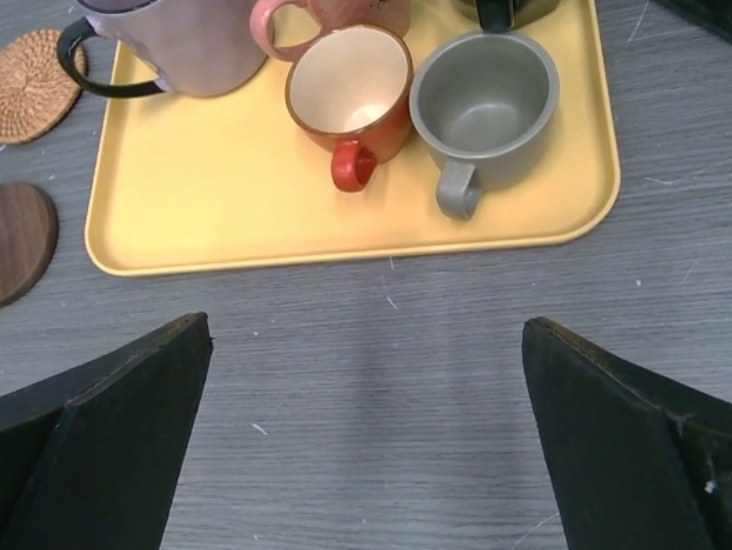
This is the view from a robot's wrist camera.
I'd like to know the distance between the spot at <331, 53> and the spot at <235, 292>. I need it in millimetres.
141 mm
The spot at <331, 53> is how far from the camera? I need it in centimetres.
27.6 cm
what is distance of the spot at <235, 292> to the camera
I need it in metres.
0.309 m
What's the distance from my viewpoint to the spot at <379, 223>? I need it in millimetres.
294 mm
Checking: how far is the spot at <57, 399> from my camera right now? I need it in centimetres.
8.7 cm
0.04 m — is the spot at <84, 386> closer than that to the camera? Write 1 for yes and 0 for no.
0
